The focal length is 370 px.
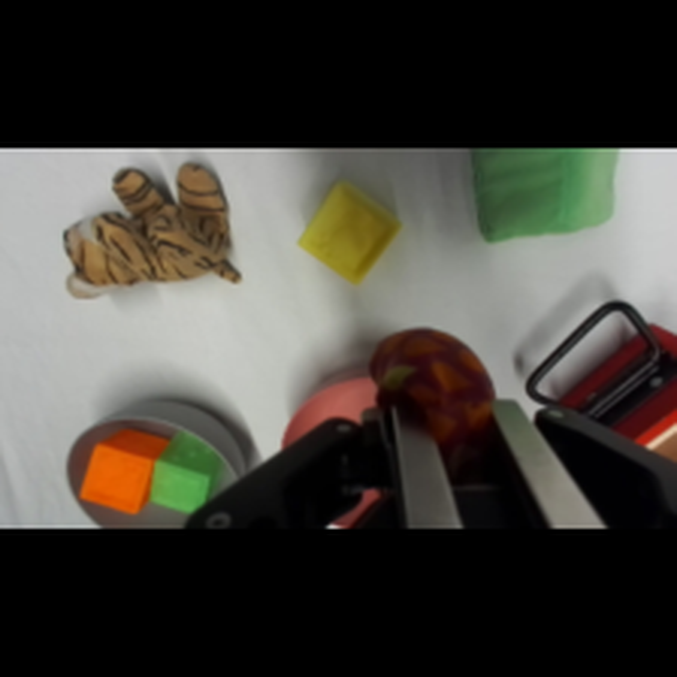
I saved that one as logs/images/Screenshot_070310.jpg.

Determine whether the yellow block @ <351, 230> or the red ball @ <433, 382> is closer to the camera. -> The red ball.
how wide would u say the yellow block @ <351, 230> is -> 2.0 inches.
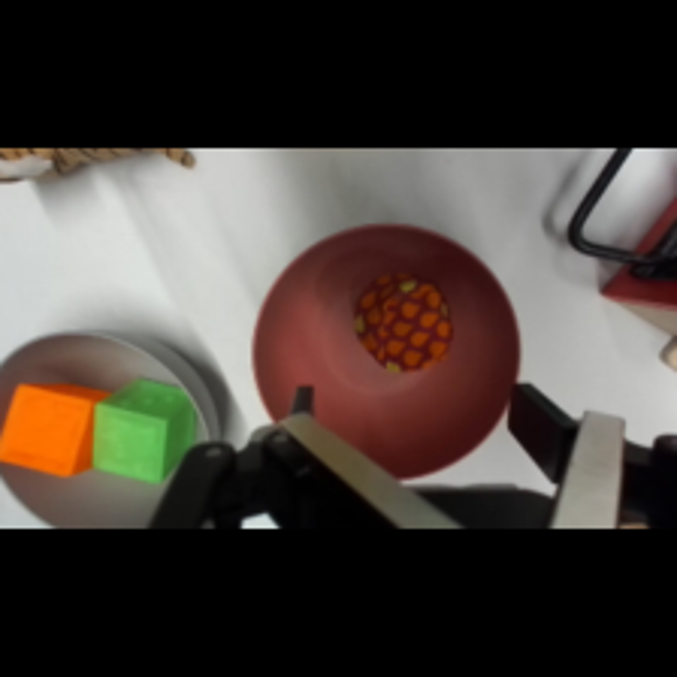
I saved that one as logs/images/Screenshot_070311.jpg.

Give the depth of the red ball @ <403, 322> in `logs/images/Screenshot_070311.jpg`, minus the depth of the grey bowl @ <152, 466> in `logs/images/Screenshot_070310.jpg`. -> -3.7 inches.
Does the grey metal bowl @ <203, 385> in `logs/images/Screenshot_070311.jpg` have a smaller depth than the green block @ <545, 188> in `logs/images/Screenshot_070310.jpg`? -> No.
